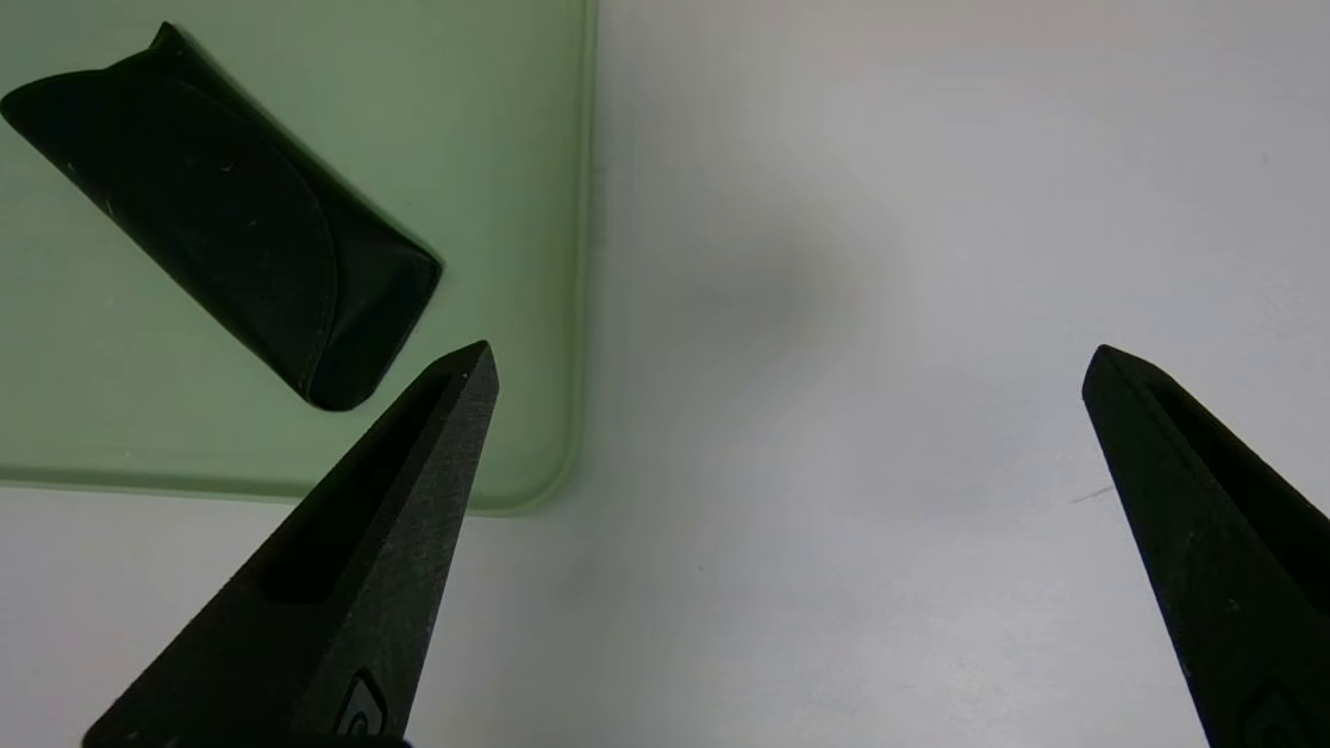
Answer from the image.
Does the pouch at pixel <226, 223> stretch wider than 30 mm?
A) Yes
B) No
A) Yes

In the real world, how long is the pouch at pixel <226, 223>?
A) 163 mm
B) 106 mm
A) 163 mm

